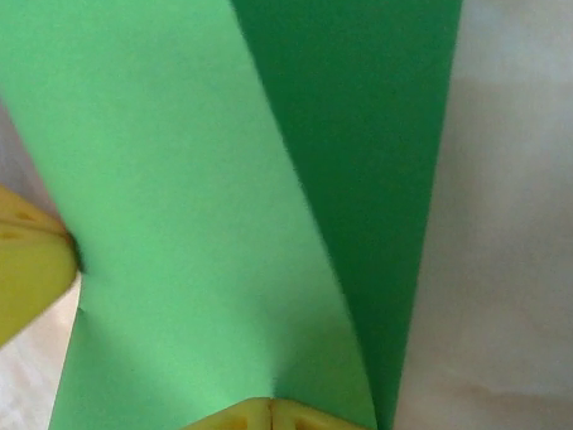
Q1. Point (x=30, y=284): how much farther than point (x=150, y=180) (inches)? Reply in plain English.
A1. Just about 0.9 inches.

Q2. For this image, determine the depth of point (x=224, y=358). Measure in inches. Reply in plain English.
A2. Close to 3.8 inches.

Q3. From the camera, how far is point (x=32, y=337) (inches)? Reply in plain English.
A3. About 6.9 inches.

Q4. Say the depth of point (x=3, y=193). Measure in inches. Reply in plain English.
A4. Looks like 5.5 inches.

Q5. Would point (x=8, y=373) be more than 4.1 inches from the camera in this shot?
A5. yep

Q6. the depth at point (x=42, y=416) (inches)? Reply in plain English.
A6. 7.3 inches or so.

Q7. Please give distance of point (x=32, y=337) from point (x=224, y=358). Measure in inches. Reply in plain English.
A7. Around 4.5 inches.

